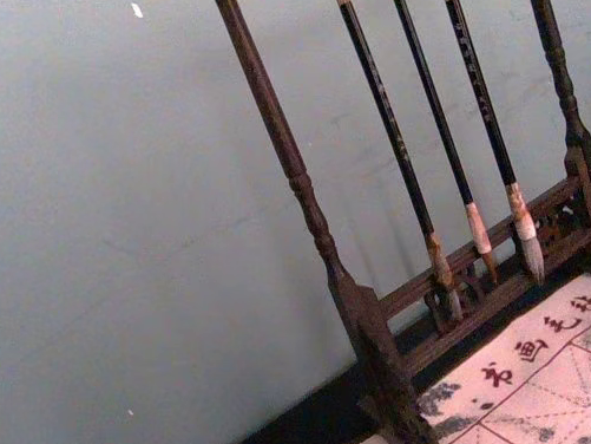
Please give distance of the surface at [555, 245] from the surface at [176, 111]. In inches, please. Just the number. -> 11.7
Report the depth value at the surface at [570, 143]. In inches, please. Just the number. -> 13.4
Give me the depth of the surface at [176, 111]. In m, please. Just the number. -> 0.347
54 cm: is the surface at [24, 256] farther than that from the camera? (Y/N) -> N
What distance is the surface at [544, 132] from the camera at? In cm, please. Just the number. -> 47.7
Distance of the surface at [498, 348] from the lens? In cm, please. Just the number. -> 31.3
